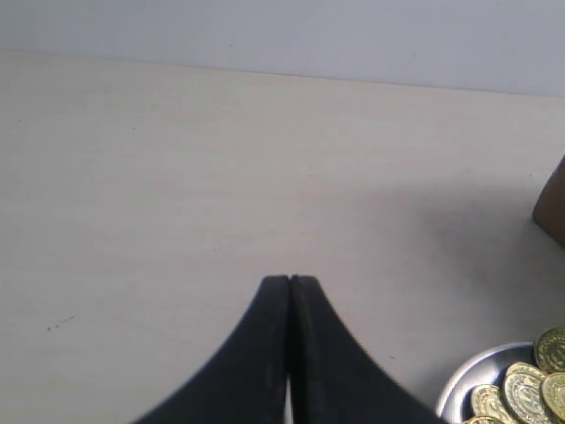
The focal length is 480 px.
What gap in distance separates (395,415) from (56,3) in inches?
26.48

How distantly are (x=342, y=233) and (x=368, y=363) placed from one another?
13.08 inches

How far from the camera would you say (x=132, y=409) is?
0.279 metres

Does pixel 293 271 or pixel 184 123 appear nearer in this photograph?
pixel 293 271

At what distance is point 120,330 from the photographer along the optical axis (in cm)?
31.7

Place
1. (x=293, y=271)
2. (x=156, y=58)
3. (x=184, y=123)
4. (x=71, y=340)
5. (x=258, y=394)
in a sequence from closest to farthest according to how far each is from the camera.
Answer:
(x=258, y=394), (x=71, y=340), (x=293, y=271), (x=184, y=123), (x=156, y=58)

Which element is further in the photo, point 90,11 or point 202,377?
point 90,11

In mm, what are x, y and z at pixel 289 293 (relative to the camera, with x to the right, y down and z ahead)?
(2, 18, 105)

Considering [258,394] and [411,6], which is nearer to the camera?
[258,394]

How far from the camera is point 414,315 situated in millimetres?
350

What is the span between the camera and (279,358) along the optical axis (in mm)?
83

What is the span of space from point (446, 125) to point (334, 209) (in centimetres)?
24.5

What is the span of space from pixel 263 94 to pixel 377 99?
0.153 m

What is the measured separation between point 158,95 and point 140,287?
1.012 ft

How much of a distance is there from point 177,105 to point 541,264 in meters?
0.411

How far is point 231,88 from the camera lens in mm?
614

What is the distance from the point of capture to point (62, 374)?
0.954 ft

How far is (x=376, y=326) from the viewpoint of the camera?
33.9 cm

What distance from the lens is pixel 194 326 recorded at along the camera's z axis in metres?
0.325

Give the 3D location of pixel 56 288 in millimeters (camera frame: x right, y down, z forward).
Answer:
(-156, 52, 339)

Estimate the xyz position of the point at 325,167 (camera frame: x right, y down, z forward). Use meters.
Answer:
(0.045, -0.046, 0.490)

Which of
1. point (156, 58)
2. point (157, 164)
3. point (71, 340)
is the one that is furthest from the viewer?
point (156, 58)

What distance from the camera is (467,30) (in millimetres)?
631
